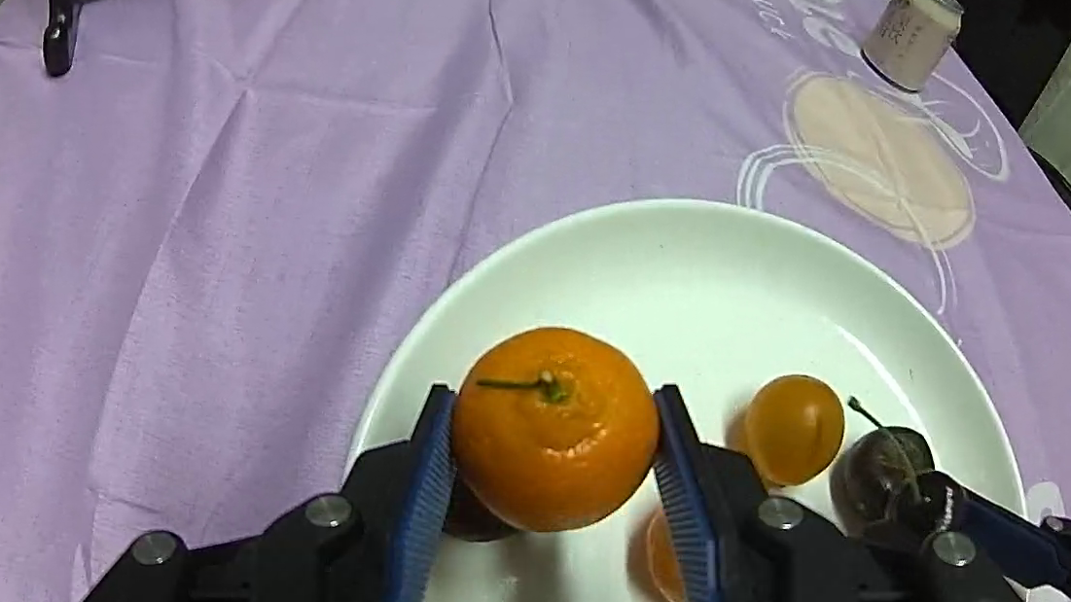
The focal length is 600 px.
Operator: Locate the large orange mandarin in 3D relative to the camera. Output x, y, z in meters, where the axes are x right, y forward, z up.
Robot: (0.000, 0.097, -0.030)
